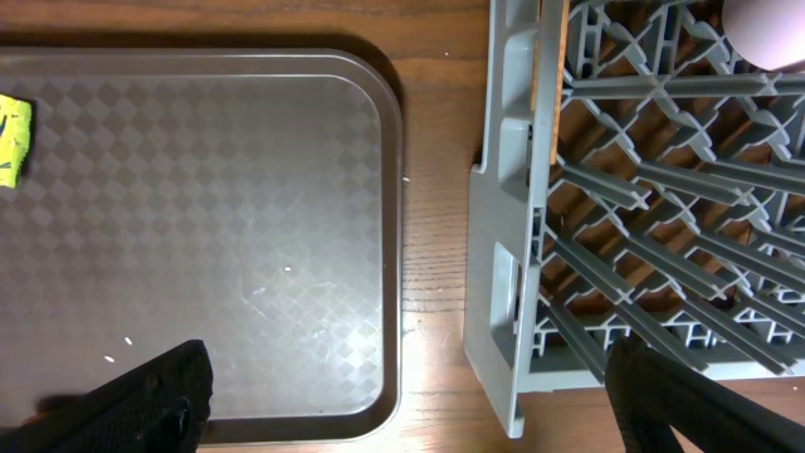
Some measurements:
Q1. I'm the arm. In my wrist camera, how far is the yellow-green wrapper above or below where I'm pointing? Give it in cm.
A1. up by 1.5 centimeters

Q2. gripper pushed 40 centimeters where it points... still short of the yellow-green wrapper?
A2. no

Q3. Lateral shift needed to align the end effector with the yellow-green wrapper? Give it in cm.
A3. left by 24.2 centimeters

